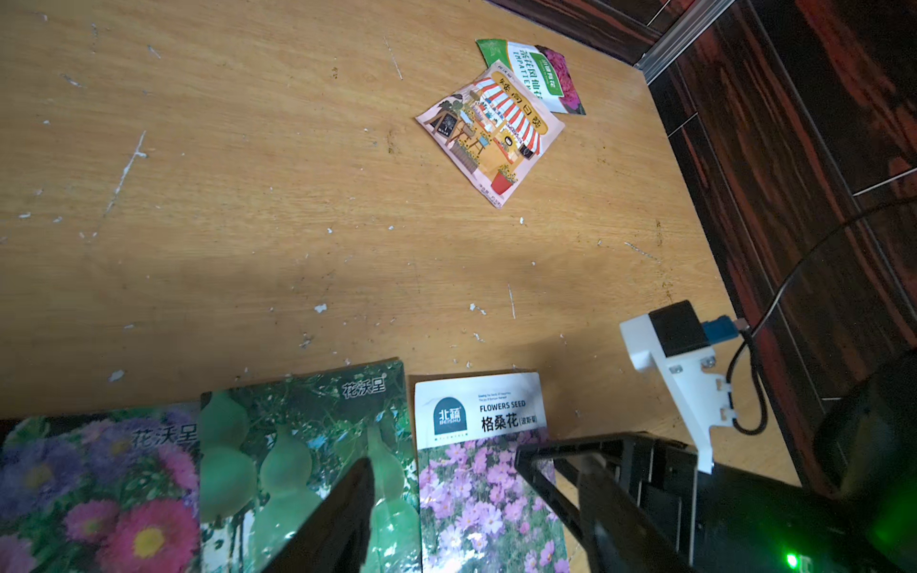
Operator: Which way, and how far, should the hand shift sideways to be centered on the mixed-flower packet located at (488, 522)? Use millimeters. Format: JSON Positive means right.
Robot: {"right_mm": 13}
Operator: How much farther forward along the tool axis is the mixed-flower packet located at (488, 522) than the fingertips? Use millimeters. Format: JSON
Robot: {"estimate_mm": 71}
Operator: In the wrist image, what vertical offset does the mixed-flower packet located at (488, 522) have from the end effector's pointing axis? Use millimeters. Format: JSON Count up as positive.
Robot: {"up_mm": -151}
